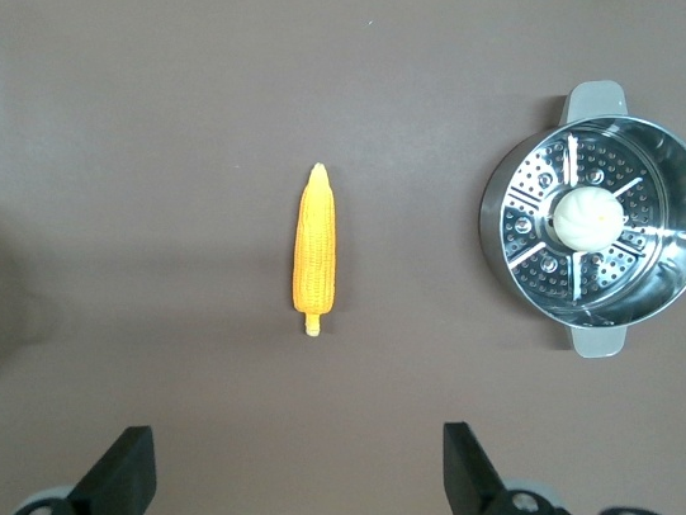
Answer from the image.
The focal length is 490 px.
[request] Any idea how far the spot at <17, 140> is from the steamer at <537, 267> in cm?
[reply] Approximately 66.2 cm.
[request] Say the depth of the steamer at <537, 267>. In cm, please.
[reply] Maybe 61.7 cm.
[request] is the spot at <577, 1> further away than 40 cm from cam
True or false?
[reply] true
[request] The spot at <20, 496> from the spot at <483, 217>, distance in cm?
[reply] That's roughly 71.4 cm.
[request] I'd like the distance from the camera to the spot at <425, 448>. In cm, please.
[reply] Roughly 65.2 cm from the viewpoint.
[request] distance camera the spot at <293, 414>
In cm, please.
[reply] About 64.3 cm from the camera.
